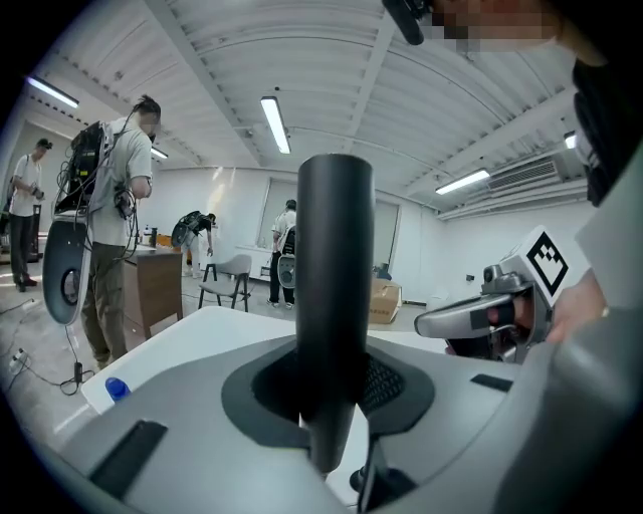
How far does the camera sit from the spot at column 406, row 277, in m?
3.825 m.
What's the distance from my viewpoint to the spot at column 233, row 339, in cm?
68.6 cm.
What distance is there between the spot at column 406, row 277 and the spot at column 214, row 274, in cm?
416.0 cm.
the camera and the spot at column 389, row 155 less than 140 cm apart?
No.
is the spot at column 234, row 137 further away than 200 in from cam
No.
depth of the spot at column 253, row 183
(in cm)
338.7 cm.
